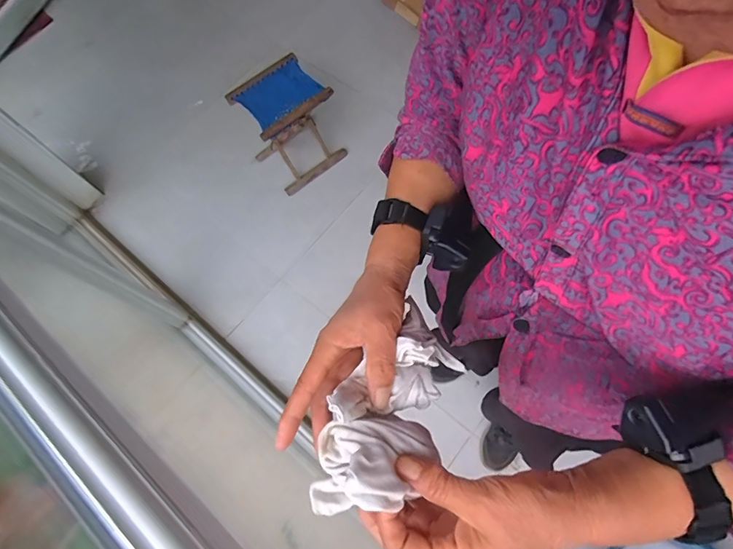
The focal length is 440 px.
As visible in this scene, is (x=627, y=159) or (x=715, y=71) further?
(x=627, y=159)

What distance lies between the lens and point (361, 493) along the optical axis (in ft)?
0.890

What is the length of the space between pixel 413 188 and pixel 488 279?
11.8cm

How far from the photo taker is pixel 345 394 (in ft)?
1.039

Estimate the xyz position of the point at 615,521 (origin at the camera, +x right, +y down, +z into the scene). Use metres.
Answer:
(0.153, 0.153, 0.271)

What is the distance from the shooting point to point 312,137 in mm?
1749

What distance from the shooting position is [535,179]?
1.001ft

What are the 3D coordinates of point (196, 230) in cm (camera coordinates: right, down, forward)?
(-66.9, -17.3, 172.4)

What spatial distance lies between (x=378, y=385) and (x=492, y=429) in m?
1.066

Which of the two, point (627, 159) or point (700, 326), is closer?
point (627, 159)

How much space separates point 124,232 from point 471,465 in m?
1.516

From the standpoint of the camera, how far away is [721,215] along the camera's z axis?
0.717 feet

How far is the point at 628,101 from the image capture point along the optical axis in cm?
21.7

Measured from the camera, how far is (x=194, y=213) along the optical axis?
1.758 meters

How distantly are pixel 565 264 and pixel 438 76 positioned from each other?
198 millimetres

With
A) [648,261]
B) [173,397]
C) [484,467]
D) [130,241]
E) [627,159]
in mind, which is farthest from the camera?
[130,241]

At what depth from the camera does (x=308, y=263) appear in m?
1.605

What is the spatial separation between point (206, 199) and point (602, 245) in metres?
1.722

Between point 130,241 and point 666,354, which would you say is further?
point 130,241

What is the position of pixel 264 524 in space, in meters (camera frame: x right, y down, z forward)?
(-0.321, 0.789, 1.383)

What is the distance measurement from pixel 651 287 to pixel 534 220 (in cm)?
8.9

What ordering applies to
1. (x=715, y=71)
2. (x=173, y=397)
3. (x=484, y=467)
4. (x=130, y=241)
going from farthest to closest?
1. (x=130, y=241)
2. (x=173, y=397)
3. (x=484, y=467)
4. (x=715, y=71)

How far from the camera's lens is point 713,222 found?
228mm
